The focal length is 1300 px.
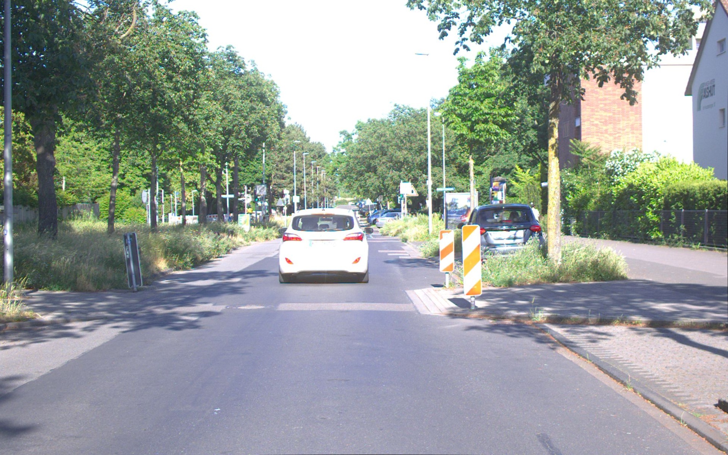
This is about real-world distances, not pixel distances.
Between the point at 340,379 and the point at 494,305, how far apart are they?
7.92 meters

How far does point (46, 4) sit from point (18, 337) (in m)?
9.85

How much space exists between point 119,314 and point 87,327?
5.96ft

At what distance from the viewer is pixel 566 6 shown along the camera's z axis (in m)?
22.7

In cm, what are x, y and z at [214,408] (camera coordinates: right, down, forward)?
(-110, 138, 971)

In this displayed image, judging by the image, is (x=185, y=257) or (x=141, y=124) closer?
(x=185, y=257)

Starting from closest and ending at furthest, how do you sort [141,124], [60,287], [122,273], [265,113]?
[60,287]
[122,273]
[141,124]
[265,113]

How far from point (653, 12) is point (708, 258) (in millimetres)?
9116

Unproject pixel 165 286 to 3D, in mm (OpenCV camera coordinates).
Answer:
(-3844, 1235, 25446)

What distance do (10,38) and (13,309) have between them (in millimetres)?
7328

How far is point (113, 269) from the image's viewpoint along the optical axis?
25311mm

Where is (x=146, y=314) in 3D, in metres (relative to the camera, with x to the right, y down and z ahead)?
(-3.12, 1.33, 18.84)

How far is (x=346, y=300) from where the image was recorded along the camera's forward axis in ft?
66.8

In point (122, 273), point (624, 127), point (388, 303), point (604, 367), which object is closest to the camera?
point (604, 367)

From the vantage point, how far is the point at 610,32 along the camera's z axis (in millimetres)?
23094

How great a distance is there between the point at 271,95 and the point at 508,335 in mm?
59558

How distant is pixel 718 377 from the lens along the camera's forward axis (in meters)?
11.6

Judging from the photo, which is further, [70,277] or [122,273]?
[122,273]

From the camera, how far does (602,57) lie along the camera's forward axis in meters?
23.6

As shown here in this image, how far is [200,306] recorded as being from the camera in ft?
65.3

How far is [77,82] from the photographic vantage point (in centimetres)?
2355

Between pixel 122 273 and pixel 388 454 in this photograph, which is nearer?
pixel 388 454

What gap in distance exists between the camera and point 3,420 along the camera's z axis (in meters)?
9.39
